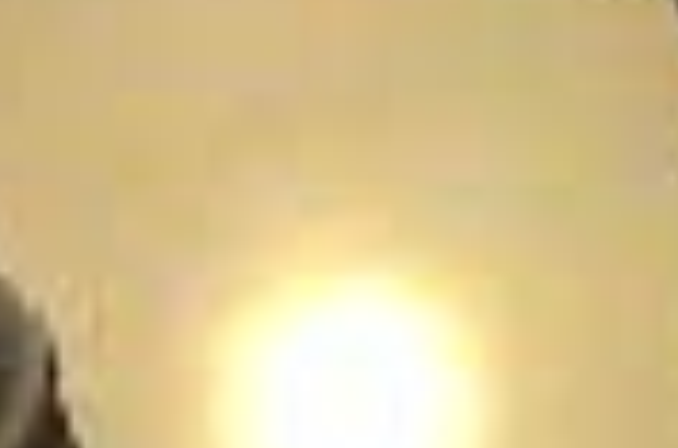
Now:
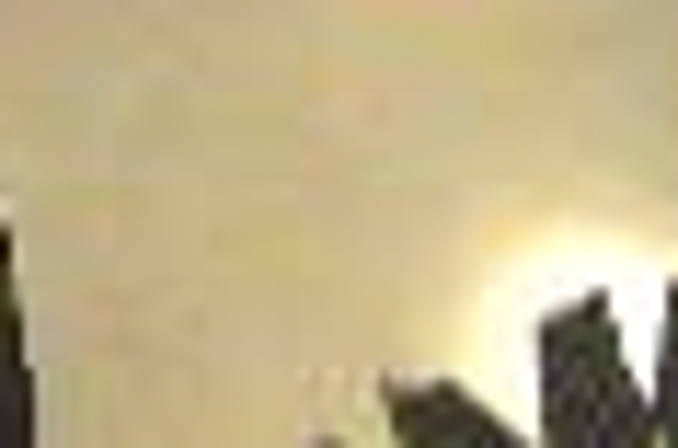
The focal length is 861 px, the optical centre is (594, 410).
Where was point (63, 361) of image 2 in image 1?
out of view
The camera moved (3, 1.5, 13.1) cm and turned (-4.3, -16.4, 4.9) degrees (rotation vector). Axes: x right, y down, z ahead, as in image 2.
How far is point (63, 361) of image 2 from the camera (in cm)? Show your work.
In image 1: out of view, so can't triangulate
Depth ≈ 17.5 cm
